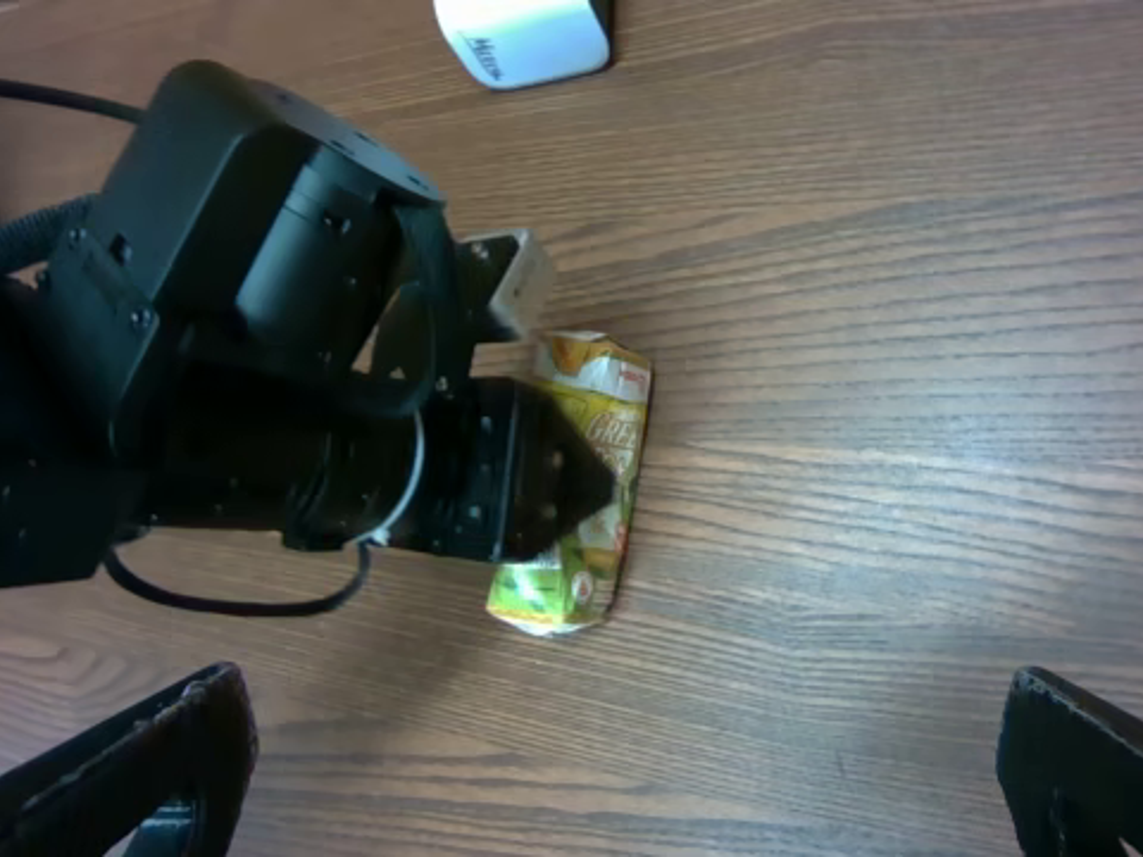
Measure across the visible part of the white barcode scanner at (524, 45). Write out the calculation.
Actual span ≈ 8.9 cm
Edges: (451, 45), (608, 45)
Span in pixels = 608 - 451 = 157 px
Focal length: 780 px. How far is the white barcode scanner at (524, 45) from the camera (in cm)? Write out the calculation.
Distance from the camera = focal length * actual span / span in pixels = 780 * 8.9 / 157 = 44.2 cm
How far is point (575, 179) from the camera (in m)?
0.439
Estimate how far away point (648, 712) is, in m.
0.369
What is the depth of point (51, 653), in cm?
53.5
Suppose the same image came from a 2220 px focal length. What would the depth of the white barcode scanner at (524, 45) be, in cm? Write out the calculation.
Distance from the camera = focal length * actual span / span in pixels = 2220 * 8.9 / 157 = 125.8 cm
